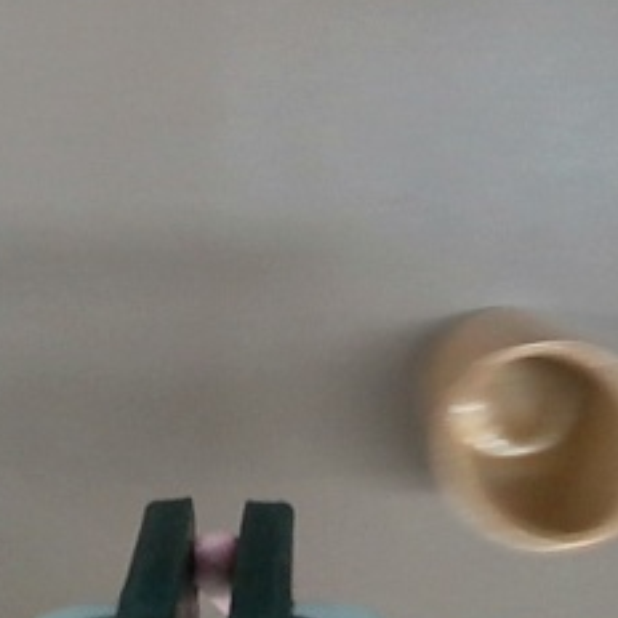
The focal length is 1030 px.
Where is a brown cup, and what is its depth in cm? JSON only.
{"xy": [550, 430], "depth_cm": 50.4}
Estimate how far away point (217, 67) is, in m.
0.535
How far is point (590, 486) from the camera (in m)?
0.435
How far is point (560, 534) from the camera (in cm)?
39.9
